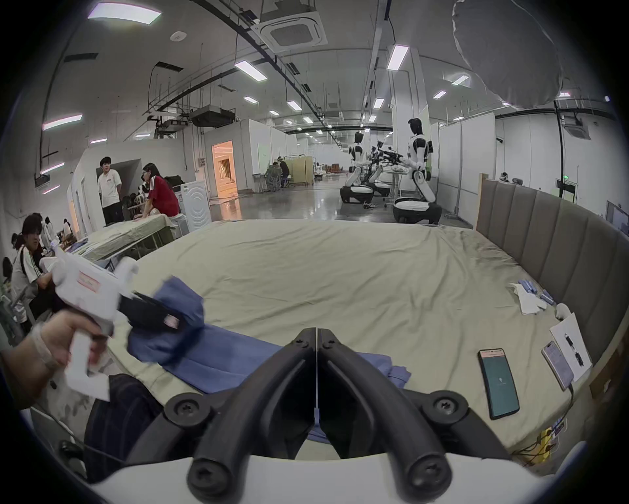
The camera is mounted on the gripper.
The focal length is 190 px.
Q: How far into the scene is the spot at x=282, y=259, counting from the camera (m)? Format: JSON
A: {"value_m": 0.704}
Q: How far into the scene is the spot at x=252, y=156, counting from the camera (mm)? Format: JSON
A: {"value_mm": 6603}
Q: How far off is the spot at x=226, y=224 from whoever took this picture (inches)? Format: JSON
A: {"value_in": 48.7}
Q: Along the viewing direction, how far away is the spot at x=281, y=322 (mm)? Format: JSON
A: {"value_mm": 409}
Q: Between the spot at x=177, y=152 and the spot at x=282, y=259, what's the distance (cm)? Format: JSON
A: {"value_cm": 856.1}
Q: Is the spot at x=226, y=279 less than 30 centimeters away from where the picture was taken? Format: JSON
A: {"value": false}
